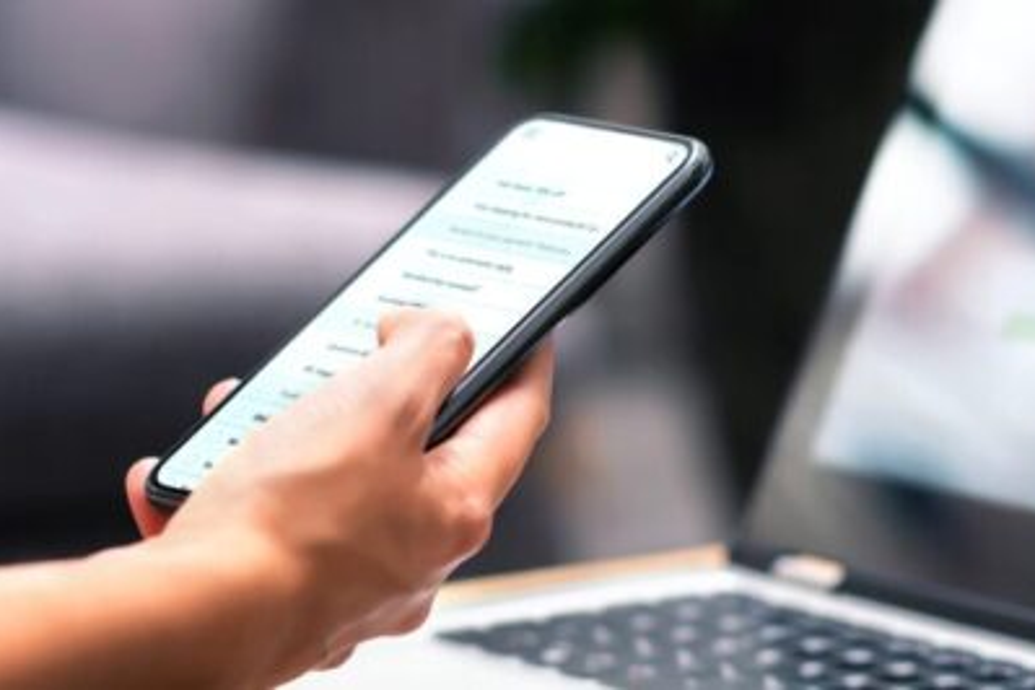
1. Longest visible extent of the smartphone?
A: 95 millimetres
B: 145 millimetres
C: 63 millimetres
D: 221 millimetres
B
